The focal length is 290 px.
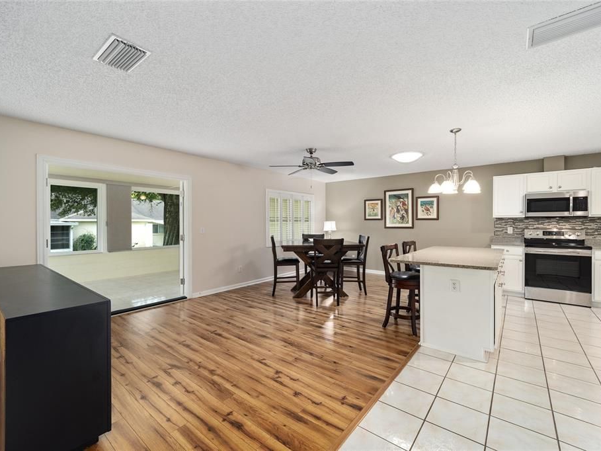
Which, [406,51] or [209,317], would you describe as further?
[209,317]

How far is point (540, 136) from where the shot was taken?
3823mm

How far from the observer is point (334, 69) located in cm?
216

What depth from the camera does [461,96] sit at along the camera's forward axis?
263 centimetres

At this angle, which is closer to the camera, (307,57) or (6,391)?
(6,391)

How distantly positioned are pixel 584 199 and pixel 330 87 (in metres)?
4.50

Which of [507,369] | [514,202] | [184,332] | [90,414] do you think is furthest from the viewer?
[514,202]

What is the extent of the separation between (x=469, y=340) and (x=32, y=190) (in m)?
4.74

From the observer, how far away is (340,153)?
15.4ft

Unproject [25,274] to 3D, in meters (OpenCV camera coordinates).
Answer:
(-2.27, 0.40, 2.32)

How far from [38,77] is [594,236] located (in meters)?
7.14

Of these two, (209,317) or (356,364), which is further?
(209,317)

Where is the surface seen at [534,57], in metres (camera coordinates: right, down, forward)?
(1.61, -1.16, 2.04)

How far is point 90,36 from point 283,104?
153 cm

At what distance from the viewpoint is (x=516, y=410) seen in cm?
191

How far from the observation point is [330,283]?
183 inches

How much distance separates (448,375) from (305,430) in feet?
4.33

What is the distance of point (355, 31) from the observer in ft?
5.70

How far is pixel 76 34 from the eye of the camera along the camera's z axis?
67.9 inches

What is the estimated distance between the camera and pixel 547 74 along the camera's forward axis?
226 centimetres

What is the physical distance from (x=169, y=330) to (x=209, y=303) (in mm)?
1116

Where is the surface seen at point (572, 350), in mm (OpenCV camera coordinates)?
(2568, 1182, 2805)

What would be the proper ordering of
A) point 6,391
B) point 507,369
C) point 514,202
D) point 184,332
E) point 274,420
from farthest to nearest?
point 514,202 > point 184,332 > point 507,369 > point 274,420 > point 6,391
